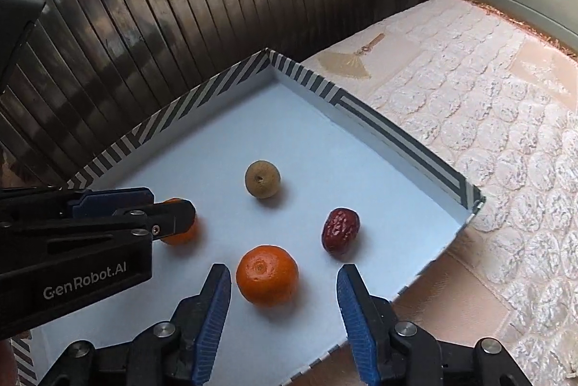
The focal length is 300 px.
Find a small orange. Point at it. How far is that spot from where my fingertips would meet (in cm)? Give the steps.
Where the fingertips would meet: pixel (281, 279), depth: about 12.9 cm
Small orange: pixel (267, 271), depth: about 14.8 cm
Ahead = object depth - fingertip depth = 14.8 - 12.9 = 1.9 cm
Right of the fingertips: about -0.7 cm
Down from the fingertips: about 0.1 cm
Distance = sqrt(ahead^2 + right^2 + down^2) = sqrt(1.9^2 + (-0.7)^2 + 0.1^2) = 2.0 cm
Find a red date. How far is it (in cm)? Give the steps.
Location: (341, 226)
Edge pixels: (329, 252), (350, 209)
Size in pixels = sqrt((350 - 329)^2 + (252 - 209)^2) = 48 px
Real size: about 2.7 cm
Depth = focal length * real size / size in pixels = 300 * 2.7 / 48 = 16.9 cm
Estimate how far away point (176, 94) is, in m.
0.35
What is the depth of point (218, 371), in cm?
14.8
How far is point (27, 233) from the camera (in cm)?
7.7
